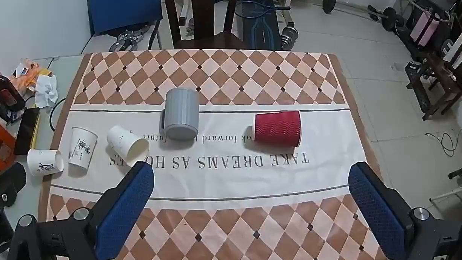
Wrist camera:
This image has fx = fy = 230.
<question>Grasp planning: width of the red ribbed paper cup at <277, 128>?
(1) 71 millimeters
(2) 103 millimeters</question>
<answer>(2) 103 millimeters</answer>
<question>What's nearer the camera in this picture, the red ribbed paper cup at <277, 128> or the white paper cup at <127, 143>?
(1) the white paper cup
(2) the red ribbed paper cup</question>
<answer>(1) the white paper cup</answer>
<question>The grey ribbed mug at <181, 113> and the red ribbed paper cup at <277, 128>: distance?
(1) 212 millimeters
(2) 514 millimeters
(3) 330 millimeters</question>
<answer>(1) 212 millimeters</answer>
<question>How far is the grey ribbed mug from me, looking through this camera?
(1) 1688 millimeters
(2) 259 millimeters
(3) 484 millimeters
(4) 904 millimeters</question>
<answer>(3) 484 millimeters</answer>
